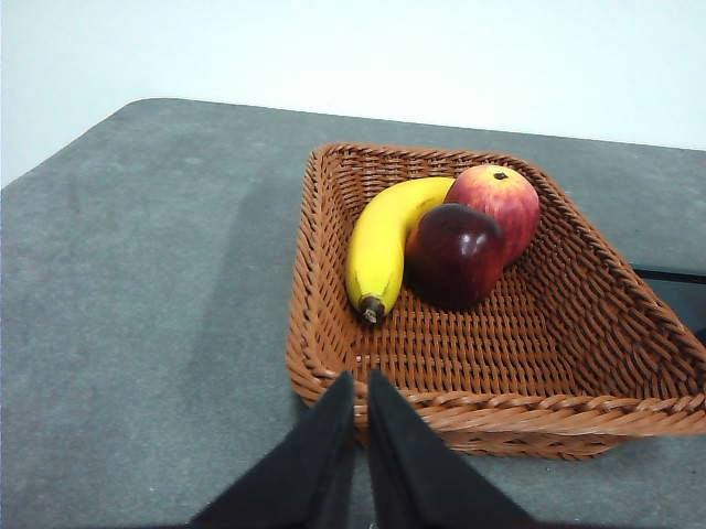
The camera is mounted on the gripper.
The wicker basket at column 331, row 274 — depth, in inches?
11.5 in.
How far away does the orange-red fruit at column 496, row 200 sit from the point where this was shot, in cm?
33.8 cm.
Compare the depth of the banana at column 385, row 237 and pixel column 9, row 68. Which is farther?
Pixel column 9, row 68.
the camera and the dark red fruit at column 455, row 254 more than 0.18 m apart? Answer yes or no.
Yes.
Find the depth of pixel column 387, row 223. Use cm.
33.6 cm.
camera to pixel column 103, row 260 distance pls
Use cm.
35.8 cm.
